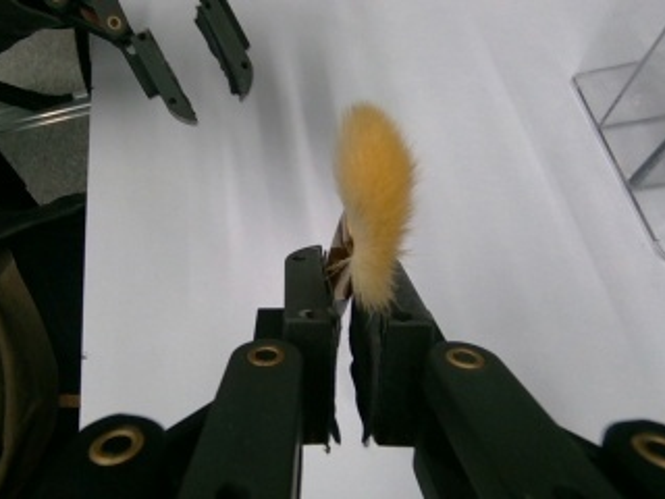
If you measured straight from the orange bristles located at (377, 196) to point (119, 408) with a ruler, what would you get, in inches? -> Best guess: 8.5 inches.
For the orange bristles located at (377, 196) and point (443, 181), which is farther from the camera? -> Looks like point (443, 181).
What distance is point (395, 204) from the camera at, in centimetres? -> That's 7.4 centimetres.
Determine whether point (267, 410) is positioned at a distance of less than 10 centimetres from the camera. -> yes
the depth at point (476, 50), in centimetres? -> I'd say 30.5 centimetres.
